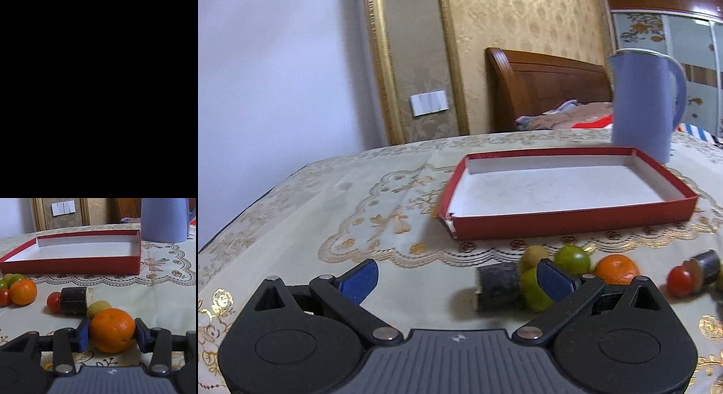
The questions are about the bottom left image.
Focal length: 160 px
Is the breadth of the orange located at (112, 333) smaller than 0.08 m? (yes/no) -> yes
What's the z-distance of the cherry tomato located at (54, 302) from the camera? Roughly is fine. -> 19 cm
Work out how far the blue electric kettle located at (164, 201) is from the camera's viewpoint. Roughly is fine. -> 40 cm
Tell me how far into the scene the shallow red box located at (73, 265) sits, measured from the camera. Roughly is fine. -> 28 cm
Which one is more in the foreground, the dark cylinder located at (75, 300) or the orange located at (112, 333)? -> the orange
